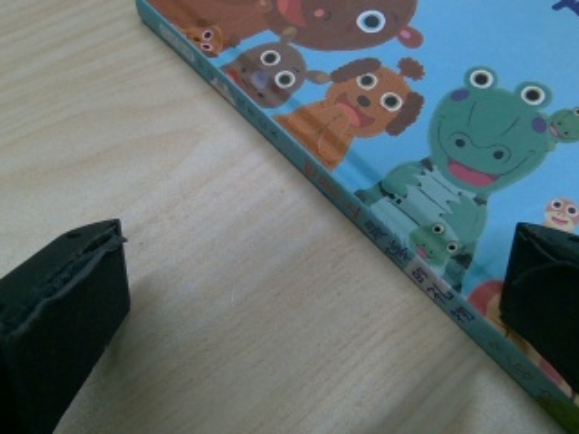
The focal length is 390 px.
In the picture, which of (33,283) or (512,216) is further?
(512,216)

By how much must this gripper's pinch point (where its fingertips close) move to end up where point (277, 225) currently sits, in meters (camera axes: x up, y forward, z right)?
(0.005, 0.001, -0.010)

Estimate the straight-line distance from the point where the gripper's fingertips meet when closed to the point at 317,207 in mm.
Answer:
12

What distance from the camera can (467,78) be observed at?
0.413ft

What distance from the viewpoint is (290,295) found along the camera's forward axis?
0.105 metres

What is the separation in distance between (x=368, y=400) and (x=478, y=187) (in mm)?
62

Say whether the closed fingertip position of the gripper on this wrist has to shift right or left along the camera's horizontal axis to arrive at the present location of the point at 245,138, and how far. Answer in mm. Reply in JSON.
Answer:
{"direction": "left", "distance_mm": 21}

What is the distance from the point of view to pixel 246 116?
0.130 m

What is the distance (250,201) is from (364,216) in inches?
1.32

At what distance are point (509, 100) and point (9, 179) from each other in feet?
0.501

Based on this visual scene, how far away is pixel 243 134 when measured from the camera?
0.129 m

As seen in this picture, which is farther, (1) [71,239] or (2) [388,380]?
(2) [388,380]

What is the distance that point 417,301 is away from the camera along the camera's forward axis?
0.356ft

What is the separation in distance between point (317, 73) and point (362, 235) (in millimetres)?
56

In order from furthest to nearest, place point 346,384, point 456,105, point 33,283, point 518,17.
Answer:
point 518,17, point 456,105, point 346,384, point 33,283

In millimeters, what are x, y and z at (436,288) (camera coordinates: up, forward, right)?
(-19, 104, 39)

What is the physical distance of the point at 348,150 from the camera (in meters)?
0.118

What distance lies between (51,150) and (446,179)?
4.66 inches

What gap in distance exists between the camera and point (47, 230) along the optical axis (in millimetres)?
106

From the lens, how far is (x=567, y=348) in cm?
7.3

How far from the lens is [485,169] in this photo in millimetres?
108

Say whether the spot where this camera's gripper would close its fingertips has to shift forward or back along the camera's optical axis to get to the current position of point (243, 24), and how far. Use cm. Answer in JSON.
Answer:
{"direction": "forward", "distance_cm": 2.6}

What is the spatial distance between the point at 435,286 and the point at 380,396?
3.1 centimetres

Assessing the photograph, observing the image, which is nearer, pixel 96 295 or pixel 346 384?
pixel 96 295

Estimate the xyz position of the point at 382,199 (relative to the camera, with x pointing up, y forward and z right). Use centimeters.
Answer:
(0.5, 11.1, 2.6)

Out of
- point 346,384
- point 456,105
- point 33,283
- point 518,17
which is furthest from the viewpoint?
point 518,17

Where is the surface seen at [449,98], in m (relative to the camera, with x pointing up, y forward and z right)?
(0.036, 0.122, 0.049)
